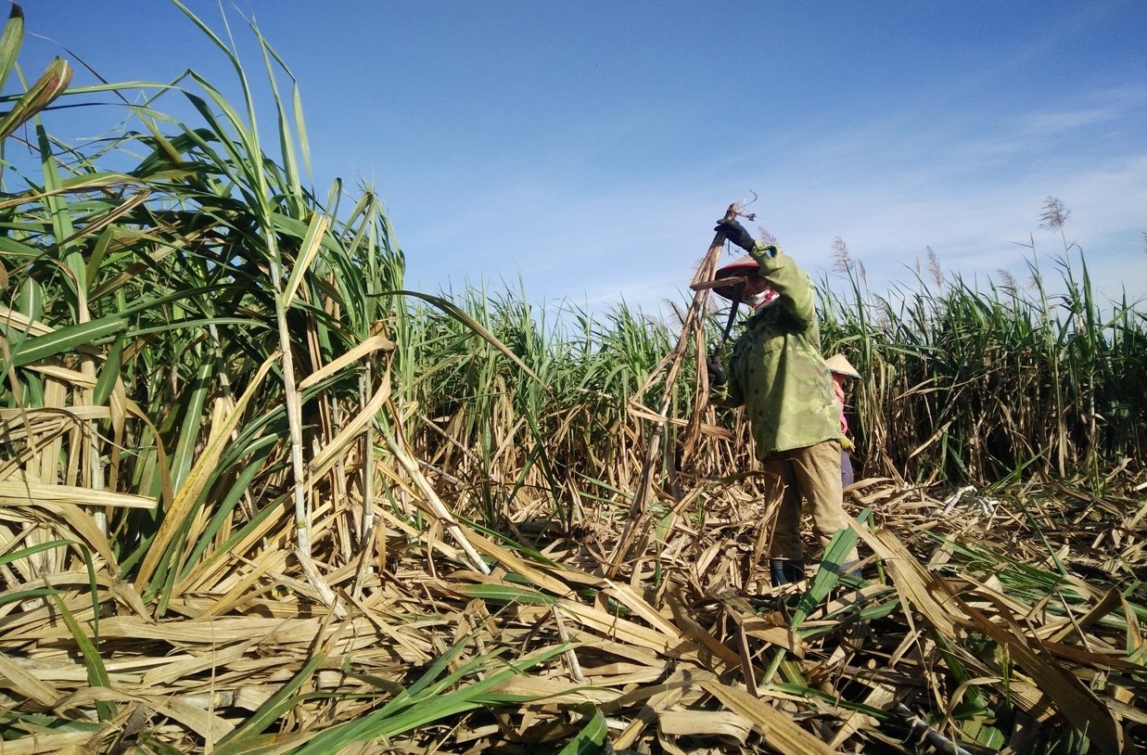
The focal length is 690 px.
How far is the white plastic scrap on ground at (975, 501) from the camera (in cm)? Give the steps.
Opposite edges: (944, 499), (1000, 503)
Physical span ≈ 32.6 cm
Span in pixels = √((1000 - 944)² + (503 - 499)²) = 56 px
Distance = focal length · physical span / span in pixels = 690 · 32.6 / 56 = 401.7 cm
